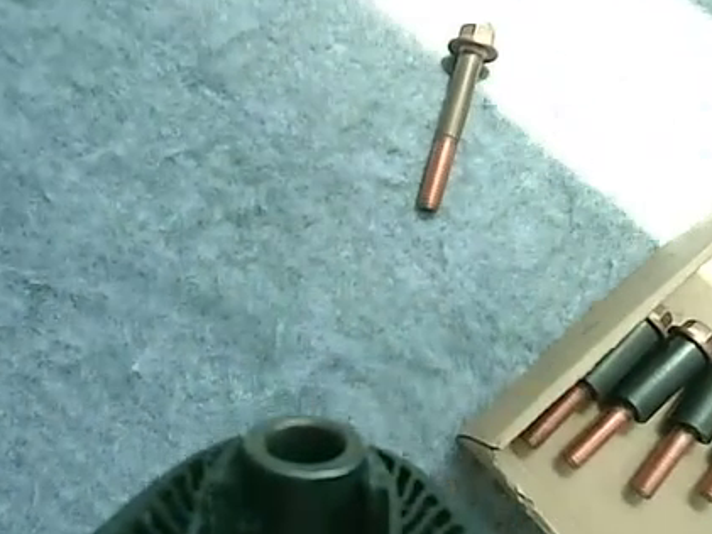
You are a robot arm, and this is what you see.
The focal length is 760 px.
Query: depth from camera for the point at (335, 343)
Give it in cm.
Result: 29.7
Query: how far away is the point at (665, 48) from the point at (455, 90)
Give it in cm.
Result: 9.5
Query: Say the depth of the box at (626, 296). Give it in cm.
Result: 28.4
Query: I need to know: is the point at (455, 90) over 50 cm from the camera? Answer yes or no.
Result: no
Query: What distance is there between the box at (626, 296) and the point at (335, 343) in cm?
Result: 11.0
Query: Range to the point at (665, 48) in cm?
Result: 33.1
